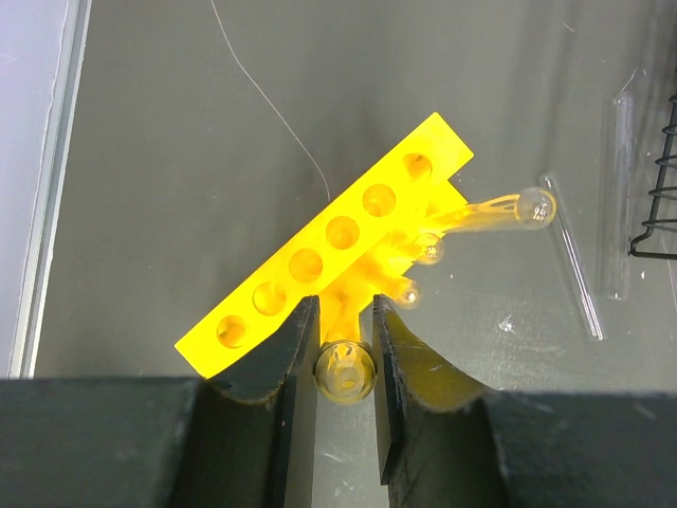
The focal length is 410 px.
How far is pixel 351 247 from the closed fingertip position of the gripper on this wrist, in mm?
107

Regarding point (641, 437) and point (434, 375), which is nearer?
point (641, 437)

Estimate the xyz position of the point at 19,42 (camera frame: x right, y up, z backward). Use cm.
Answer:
(-28.2, 18.4, -35.6)

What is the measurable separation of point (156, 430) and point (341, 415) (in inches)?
13.54

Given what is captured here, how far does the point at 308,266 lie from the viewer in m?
0.259

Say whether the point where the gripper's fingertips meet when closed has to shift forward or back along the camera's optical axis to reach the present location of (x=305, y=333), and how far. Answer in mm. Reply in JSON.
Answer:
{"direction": "back", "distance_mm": 41}

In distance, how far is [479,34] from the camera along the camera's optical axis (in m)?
0.362

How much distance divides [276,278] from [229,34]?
9.41 inches

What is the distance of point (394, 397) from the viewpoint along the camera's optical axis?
0.293 feet

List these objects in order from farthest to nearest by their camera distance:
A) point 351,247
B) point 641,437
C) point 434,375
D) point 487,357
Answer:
point 487,357, point 351,247, point 434,375, point 641,437

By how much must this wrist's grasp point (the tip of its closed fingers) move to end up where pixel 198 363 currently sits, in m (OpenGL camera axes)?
(-0.096, -0.052, -0.119)

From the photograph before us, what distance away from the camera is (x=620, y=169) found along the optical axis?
359mm

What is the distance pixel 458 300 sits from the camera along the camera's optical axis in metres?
0.357

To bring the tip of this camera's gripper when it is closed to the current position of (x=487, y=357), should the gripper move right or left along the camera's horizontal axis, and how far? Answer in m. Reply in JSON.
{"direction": "right", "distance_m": 0.123}

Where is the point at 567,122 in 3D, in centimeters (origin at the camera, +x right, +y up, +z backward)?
(19.7, 11.6, -36.0)

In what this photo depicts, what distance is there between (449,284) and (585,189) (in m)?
0.146

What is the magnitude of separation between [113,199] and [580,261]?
1.350 ft

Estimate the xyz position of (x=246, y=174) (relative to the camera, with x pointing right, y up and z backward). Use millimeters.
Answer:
(-84, 70, -359)

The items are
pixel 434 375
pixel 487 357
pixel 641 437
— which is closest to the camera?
pixel 641 437

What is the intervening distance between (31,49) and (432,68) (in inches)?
14.01

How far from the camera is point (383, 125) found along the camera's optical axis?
1.182ft

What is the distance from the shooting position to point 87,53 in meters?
0.363

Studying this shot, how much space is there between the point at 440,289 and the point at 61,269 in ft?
1.086

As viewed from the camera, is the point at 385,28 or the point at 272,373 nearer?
the point at 272,373

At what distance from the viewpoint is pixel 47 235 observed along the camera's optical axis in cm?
36.4

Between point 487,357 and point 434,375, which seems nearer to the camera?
point 434,375

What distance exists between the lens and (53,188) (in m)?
0.365
